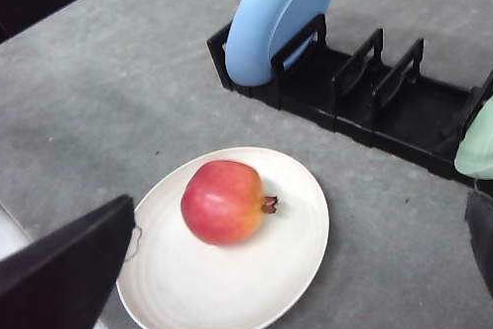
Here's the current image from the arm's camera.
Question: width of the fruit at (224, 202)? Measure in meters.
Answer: 0.077 meters

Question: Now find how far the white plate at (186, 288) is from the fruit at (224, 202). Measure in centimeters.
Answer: 8.5 centimeters

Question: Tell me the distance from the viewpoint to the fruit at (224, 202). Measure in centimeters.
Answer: 39.8 centimeters

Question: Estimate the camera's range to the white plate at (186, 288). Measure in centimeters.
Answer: 40.3 centimeters

